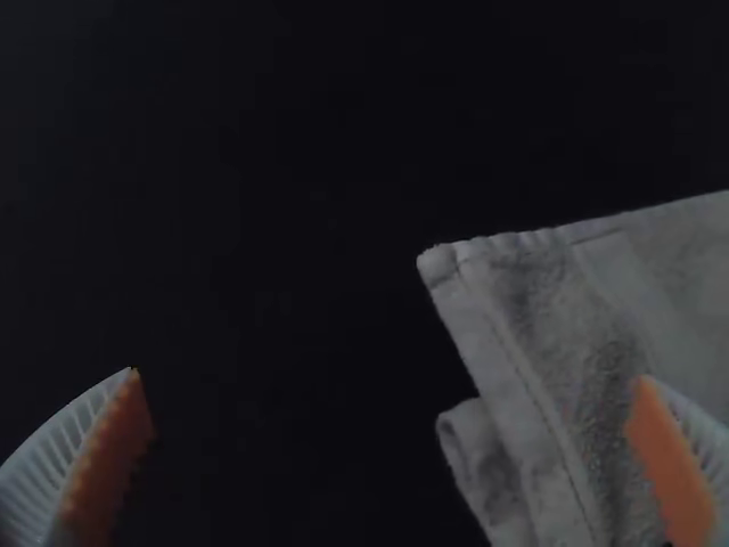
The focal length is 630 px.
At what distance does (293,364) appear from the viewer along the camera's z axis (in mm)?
195

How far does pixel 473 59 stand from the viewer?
0.265 meters

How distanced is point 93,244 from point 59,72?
0.320ft

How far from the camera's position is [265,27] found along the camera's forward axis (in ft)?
0.836

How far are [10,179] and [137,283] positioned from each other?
0.079 metres

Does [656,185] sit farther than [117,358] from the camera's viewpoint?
Yes

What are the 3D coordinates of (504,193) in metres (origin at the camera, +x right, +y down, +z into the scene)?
(0.042, -0.035, 0.236)

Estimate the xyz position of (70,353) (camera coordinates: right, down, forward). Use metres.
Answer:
(-0.107, 0.023, 0.182)

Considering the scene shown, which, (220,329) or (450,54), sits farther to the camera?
(450,54)

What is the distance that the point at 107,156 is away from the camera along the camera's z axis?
21.5 centimetres

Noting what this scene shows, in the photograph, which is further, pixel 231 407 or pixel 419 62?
pixel 419 62

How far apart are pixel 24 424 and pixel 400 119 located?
18.4cm

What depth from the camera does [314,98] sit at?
0.241 meters

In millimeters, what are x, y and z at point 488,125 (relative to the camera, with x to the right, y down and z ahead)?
(39, -65, 249)

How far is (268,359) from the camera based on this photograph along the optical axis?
7.65 inches

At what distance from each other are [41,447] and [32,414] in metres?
0.106

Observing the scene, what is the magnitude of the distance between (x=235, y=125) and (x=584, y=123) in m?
0.149

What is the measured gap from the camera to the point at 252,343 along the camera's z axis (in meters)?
0.196

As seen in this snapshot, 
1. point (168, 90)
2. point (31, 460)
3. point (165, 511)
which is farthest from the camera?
point (168, 90)

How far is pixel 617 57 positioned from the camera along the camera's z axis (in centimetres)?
28.6

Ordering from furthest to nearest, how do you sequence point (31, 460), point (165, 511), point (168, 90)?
1. point (168, 90)
2. point (165, 511)
3. point (31, 460)

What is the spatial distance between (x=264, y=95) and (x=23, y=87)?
0.118 meters

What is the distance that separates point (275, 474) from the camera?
180mm
